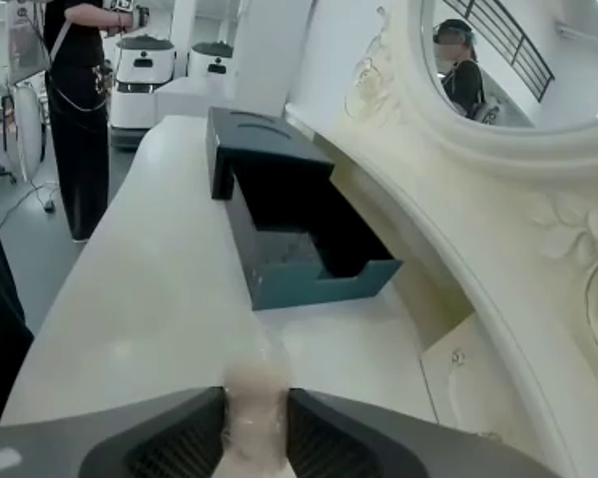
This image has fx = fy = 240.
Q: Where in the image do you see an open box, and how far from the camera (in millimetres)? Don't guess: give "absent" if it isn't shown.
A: (300, 231), 327 mm
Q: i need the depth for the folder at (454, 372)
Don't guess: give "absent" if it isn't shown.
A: absent
